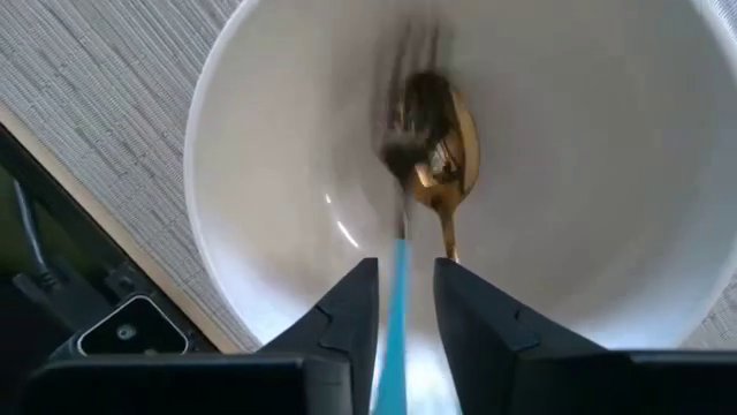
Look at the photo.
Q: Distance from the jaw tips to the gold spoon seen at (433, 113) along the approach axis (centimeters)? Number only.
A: 5.3
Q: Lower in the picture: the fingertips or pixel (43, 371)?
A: pixel (43, 371)
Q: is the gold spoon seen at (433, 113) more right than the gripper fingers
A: yes
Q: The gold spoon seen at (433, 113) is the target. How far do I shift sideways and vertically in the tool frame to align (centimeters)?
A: 1.2 to the right and 3.9 up
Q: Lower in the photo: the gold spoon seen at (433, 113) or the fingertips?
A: the fingertips
